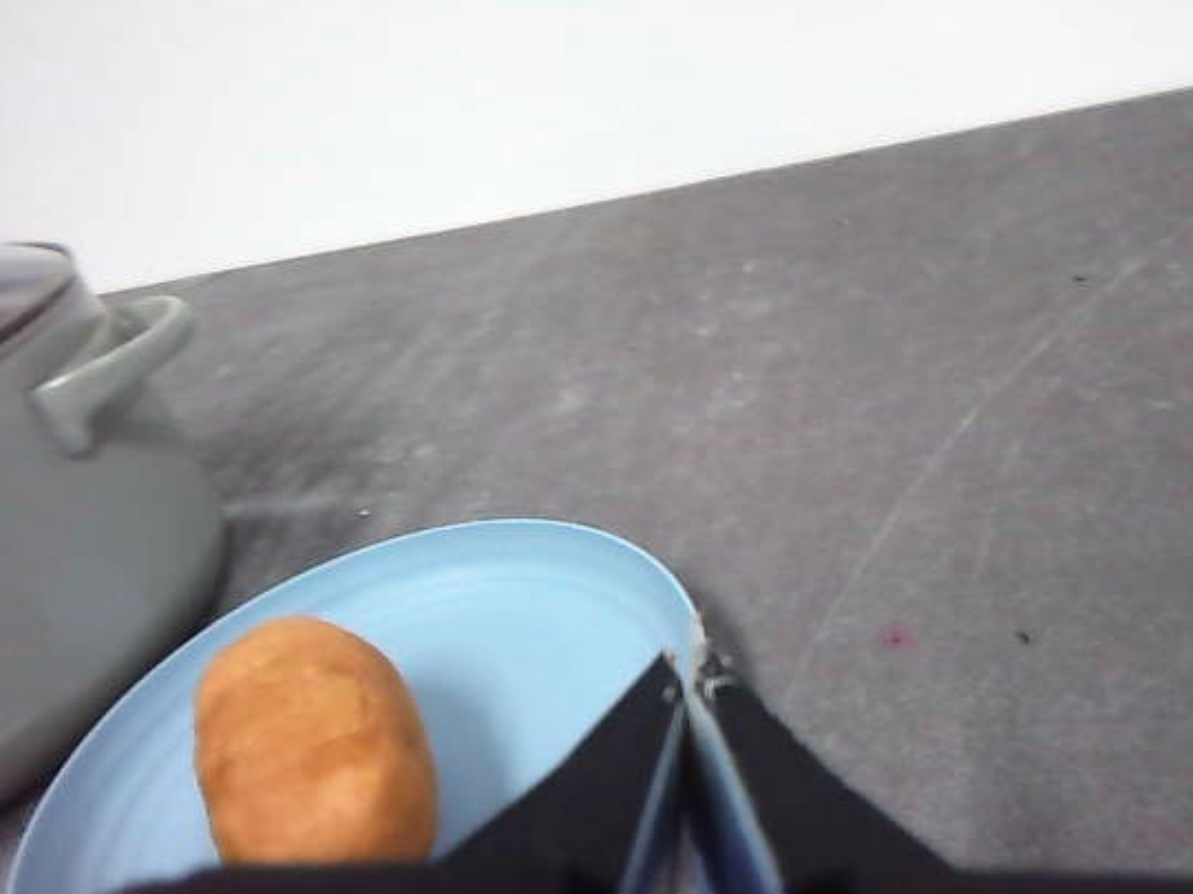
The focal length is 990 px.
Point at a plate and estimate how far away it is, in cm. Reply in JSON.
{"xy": [518, 619], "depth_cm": 34.5}
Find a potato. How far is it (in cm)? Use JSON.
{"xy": [314, 745], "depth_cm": 24.3}
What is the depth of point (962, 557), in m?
0.33
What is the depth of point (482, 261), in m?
0.72
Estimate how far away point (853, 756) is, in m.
0.27
